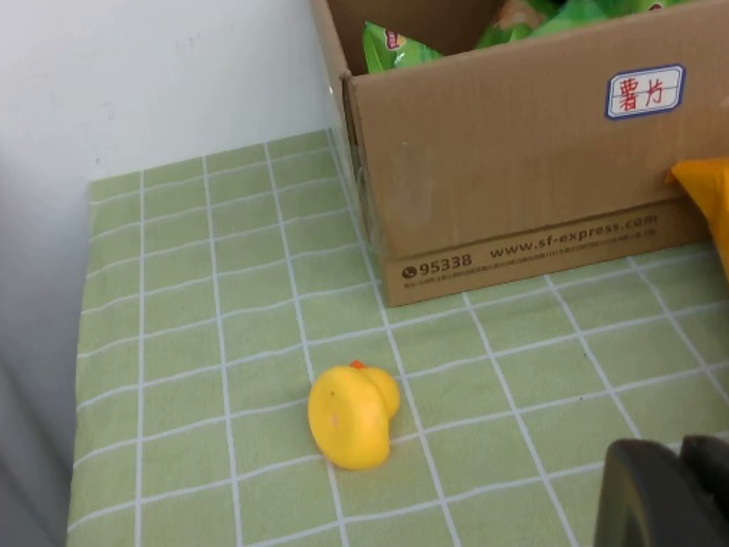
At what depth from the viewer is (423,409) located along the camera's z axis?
44.2 centimetres

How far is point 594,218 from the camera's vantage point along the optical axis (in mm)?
479

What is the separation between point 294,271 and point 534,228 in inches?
6.02

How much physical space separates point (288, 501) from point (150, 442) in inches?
3.47

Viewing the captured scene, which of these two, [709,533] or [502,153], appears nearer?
[709,533]

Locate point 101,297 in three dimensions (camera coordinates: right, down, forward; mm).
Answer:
(-168, 15, 550)

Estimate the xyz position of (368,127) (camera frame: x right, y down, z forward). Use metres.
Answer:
(0.002, -0.070, 0.416)

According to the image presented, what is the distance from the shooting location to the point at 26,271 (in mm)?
702

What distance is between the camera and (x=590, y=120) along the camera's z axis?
43.4 centimetres

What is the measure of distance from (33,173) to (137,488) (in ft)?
1.04

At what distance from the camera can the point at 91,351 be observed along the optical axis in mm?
512

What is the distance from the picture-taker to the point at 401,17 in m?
0.59

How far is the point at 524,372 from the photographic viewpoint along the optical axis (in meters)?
0.45

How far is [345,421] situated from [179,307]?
6.74 inches

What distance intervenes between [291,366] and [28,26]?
301 mm

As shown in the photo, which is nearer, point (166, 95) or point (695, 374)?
point (695, 374)

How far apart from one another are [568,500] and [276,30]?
0.38 meters

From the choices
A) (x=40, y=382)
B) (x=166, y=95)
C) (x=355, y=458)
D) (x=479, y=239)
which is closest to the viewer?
(x=355, y=458)

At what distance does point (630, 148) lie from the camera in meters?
0.45

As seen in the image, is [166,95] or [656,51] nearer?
[656,51]

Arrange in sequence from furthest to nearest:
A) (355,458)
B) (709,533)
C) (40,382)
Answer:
1. (40,382)
2. (355,458)
3. (709,533)

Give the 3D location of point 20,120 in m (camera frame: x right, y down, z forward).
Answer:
(-0.247, -0.110, 0.619)

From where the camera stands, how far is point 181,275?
555 mm
